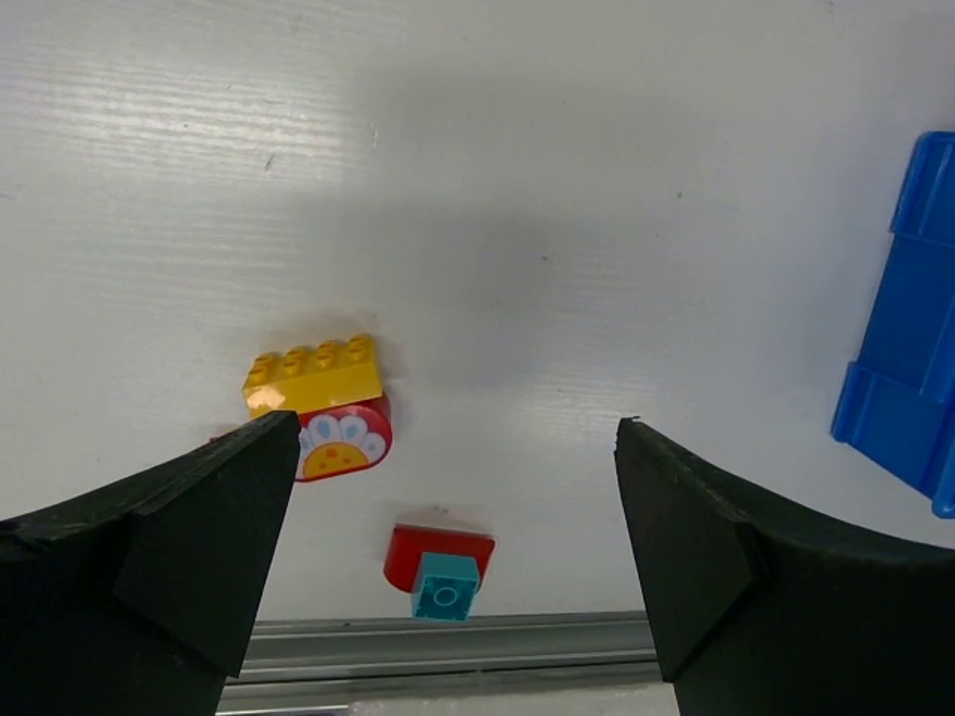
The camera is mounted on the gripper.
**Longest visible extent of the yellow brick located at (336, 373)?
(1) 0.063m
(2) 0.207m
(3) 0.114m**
(1)

